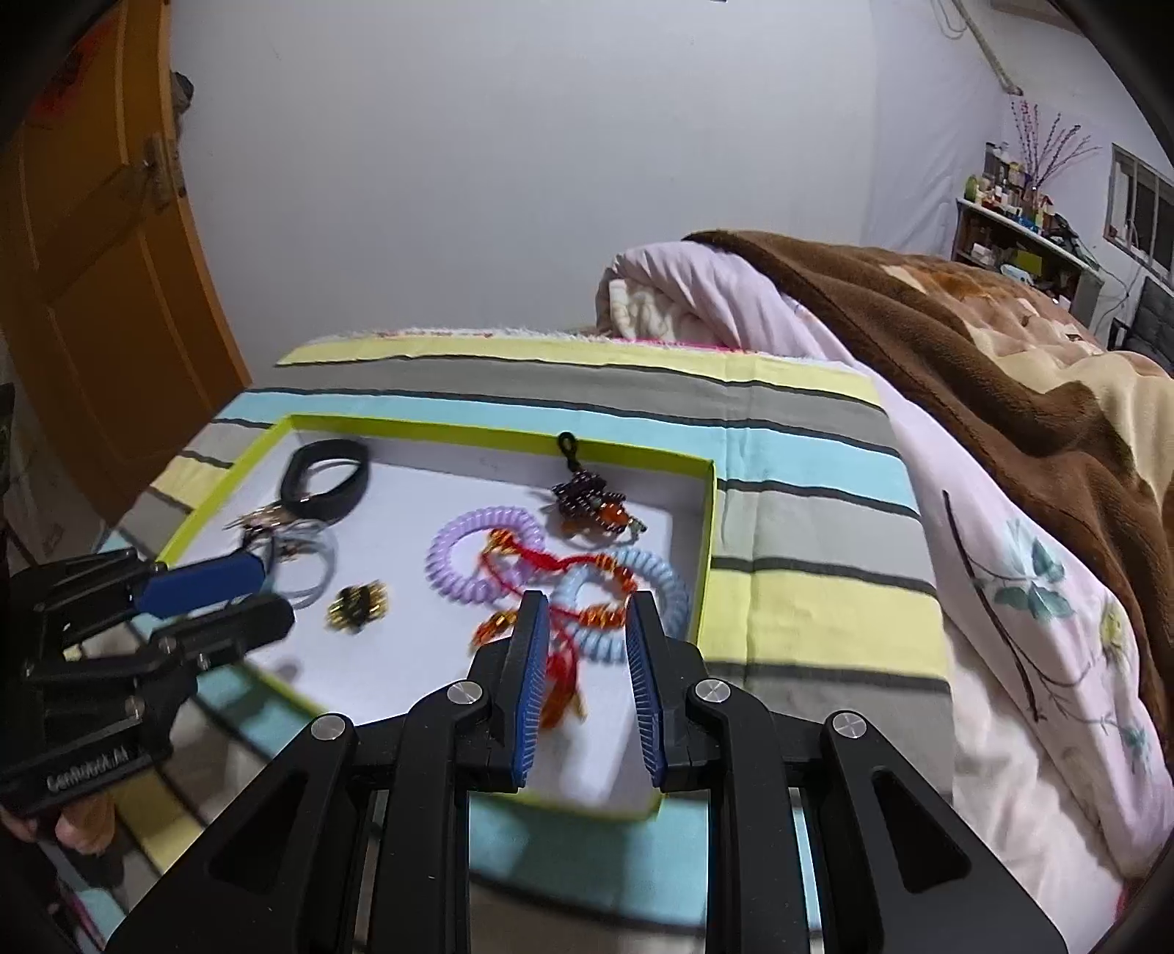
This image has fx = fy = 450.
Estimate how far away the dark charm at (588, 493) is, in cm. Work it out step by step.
True size ≈ 2.5 cm
Edge pixels: (562, 516), (605, 479)
Apparent size = √((605 - 562)² + (516 - 479)²) = 57 px
Depth = focal length · true size / apparent size = 450 · 2.5 / 57 = 19.7 cm
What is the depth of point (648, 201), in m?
1.084
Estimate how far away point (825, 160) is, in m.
1.039
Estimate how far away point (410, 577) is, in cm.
19.9
